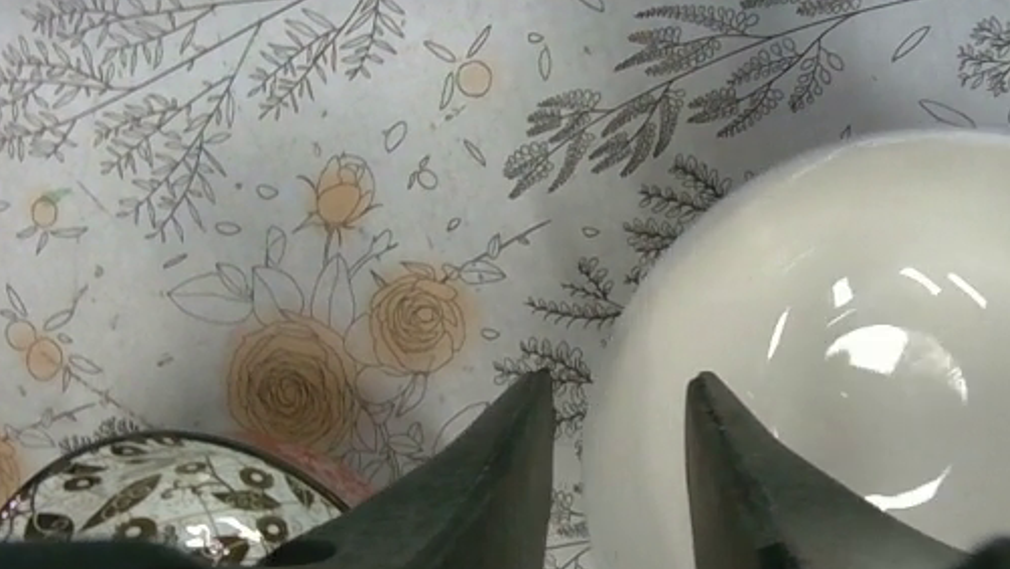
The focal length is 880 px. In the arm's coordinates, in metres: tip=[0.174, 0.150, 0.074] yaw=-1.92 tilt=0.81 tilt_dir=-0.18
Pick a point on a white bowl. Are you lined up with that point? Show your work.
White bowl: pixel (986, 331)
Spot straight below the gripper: (629, 382)
Offset right in the picture ~ 0.071 m
Offset up in the picture ~ 0.004 m
Picture right, in the arm's axes = (cos(yaw), sin(yaw)) = (cos(-1.92), sin(-1.92)) = (-0.342, -0.940)
Picture up, in the arm's axes = (-sin(yaw), cos(yaw)) = (0.940, -0.342)
Move = offset right * picture right + offset up * picture up = 0.071 * (-0.342, -0.940) + 0.004 * (0.940, -0.342) = (-0.021, -0.068) m
Goal = tip + move = (0.174, 0.150) + (-0.021, -0.068) = (0.153, 0.082) m
Distance to move = sqrt((-0.021)**2 + (-0.068)**2) = 0.071 m
Lined up (within 0.02 m)? 0.071 >= 0.02, so no
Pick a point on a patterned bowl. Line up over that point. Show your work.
Patterned bowl: pixel (178, 489)
Spot straight below the gripper: (629, 382)
Offset right in the picture ~ -0.122 m
Offset up in the picture ~ -0.038 m
Picture right, in the arm's axes = (cos(yaw), sin(yaw)) = (cos(-1.92), sin(-1.92)) = (-0.342, -0.940)
Picture up, in the arm's axes = (-sin(yaw), cos(yaw)) = (0.940, -0.342)
Move = offset right * picture right + offset up * picture up = -0.122 * (-0.342, -0.940) + (-0.038) * (0.940, -0.342) = (0.006, 0.128) m
Goal = tip + move = (0.174, 0.150) + (0.006, 0.128) = (0.180, 0.278) m
Distance to move = sqrt(0.006**2 + 0.128**2) = 0.128 m
Lined up already (within 0.02 m)? 0.128 >= 0.02, so no
